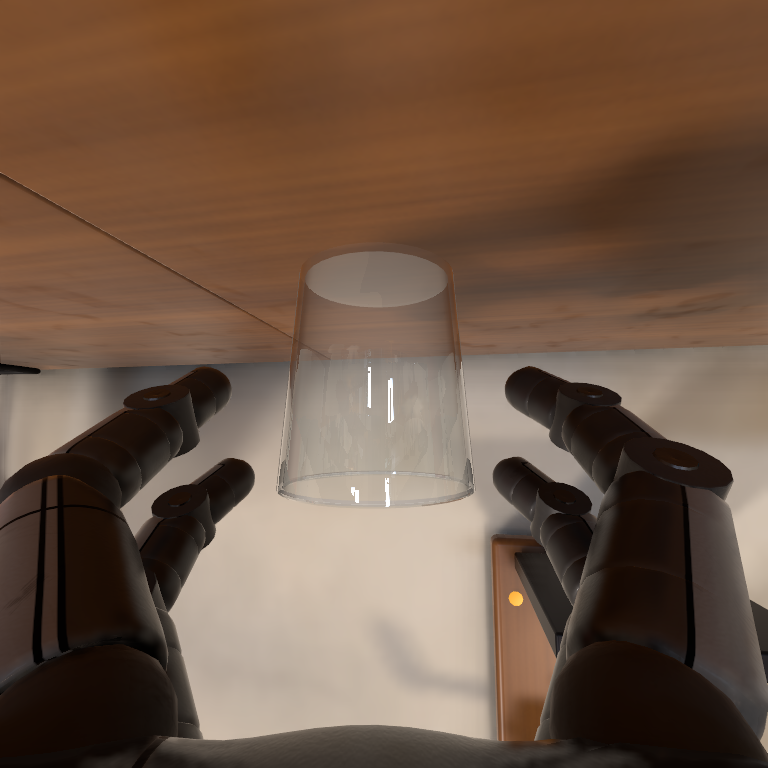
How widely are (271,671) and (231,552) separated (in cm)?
10.1

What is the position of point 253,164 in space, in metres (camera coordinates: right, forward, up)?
(-0.029, 0.081, 0.049)

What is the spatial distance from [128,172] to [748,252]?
0.185 metres

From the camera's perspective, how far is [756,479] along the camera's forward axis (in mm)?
259

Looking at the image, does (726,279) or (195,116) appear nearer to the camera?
(195,116)

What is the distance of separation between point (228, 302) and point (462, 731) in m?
0.342

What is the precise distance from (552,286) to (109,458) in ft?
0.522

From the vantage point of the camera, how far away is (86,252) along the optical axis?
12.3cm

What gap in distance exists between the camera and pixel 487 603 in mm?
280

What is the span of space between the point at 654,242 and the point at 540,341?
138 mm

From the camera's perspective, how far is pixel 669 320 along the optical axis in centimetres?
20.2

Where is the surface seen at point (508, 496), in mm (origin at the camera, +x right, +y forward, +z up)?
(45, 132, -41)

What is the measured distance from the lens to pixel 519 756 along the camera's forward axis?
0.102 feet

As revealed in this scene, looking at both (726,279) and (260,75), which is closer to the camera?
(260,75)

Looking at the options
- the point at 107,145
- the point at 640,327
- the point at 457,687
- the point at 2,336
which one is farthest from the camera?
the point at 457,687

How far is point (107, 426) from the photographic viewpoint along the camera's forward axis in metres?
0.084

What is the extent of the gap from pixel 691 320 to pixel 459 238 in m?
0.171

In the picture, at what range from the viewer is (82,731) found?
3.3 cm

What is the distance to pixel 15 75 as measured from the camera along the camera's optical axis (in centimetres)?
6.1

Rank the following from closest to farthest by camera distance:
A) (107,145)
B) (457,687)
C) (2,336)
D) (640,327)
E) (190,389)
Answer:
1. (107,145)
2. (190,389)
3. (640,327)
4. (2,336)
5. (457,687)

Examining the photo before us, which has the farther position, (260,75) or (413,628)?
(413,628)

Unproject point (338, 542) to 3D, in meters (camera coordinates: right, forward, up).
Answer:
(-0.038, 0.306, -0.133)

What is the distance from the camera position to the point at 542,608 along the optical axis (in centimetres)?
18.3
